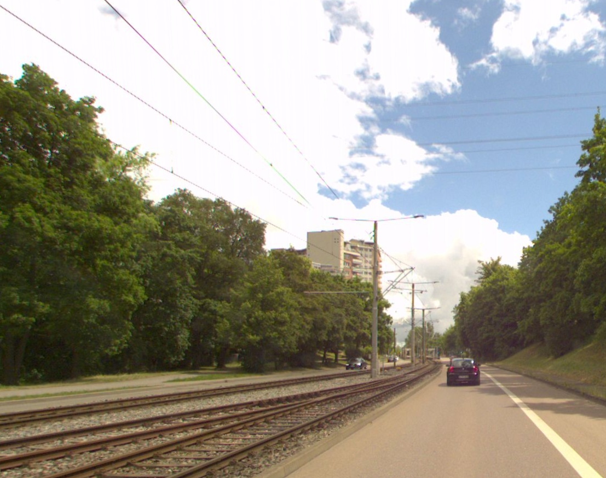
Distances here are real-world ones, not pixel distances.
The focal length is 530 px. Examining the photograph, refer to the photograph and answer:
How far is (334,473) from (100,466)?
3260 mm

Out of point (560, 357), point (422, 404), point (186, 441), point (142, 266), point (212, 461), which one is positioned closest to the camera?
point (212, 461)

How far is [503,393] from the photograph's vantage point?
19174mm

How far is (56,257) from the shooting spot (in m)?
34.0

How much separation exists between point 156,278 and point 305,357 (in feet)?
64.7

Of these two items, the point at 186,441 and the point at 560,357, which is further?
the point at 560,357

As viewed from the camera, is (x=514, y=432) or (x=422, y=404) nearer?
(x=514, y=432)

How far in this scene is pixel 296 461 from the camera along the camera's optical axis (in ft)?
23.7

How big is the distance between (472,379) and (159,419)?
51.2ft

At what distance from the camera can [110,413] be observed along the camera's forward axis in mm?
16200

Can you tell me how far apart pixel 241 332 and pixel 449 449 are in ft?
128

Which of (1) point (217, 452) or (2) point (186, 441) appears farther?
(2) point (186, 441)

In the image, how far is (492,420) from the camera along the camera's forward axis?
1106cm

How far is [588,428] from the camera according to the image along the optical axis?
29.8 ft

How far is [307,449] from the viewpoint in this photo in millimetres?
7928

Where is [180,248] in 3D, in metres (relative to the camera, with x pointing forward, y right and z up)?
(52.01, -9.77, -1.17)

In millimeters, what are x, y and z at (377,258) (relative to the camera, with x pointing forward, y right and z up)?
(37014, 5082, -1206)

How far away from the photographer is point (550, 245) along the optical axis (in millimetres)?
43425

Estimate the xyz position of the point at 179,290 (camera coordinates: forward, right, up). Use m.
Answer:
(48.61, -9.36, -4.38)

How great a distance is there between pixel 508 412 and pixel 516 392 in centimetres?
699

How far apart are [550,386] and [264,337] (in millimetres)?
27604

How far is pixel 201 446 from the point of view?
9.88m

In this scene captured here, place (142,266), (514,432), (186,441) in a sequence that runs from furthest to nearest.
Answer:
(142,266)
(186,441)
(514,432)
